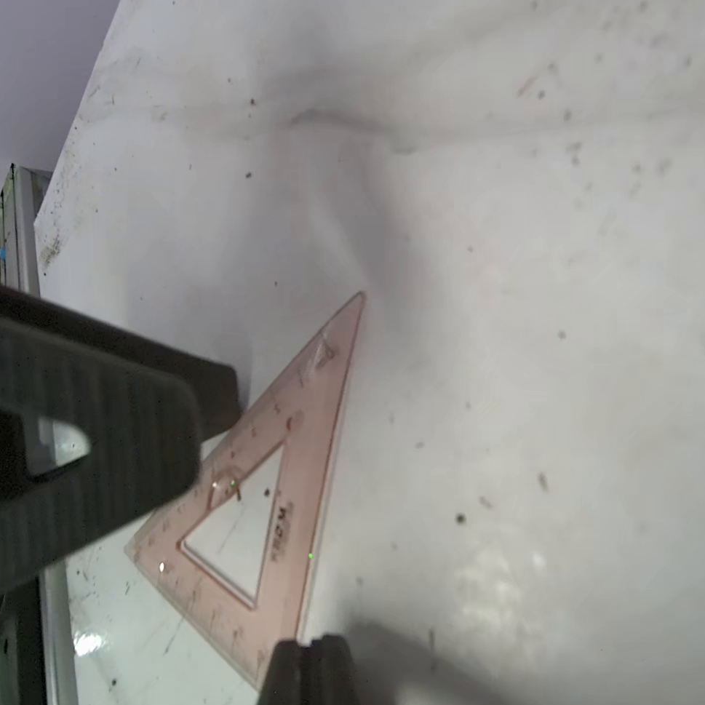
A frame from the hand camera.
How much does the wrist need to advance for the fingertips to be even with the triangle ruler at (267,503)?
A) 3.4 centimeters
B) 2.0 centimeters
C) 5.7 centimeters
A) 3.4 centimeters
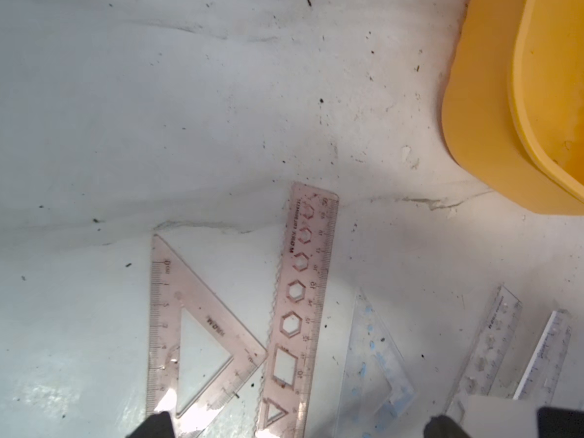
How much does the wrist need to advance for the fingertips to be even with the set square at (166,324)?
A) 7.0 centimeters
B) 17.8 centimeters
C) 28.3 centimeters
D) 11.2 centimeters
A) 7.0 centimeters
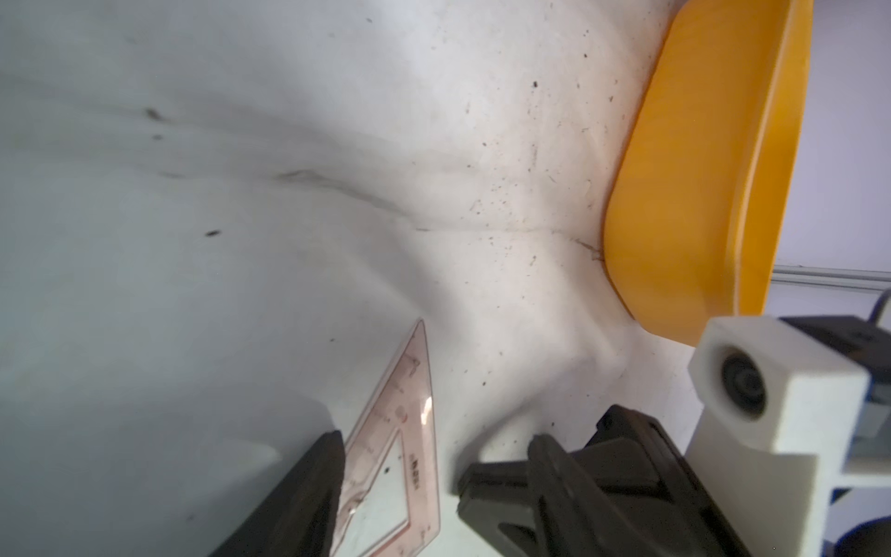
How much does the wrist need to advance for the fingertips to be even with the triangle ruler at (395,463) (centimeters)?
0.6 centimeters.
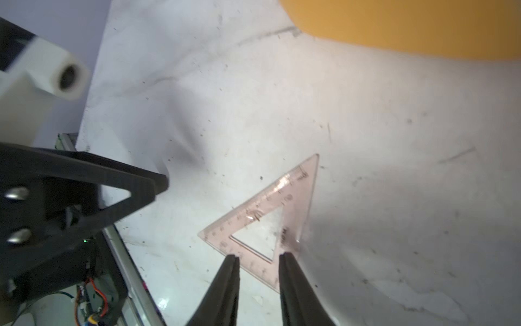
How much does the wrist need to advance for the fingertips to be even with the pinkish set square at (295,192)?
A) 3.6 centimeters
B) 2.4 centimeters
A) 3.6 centimeters
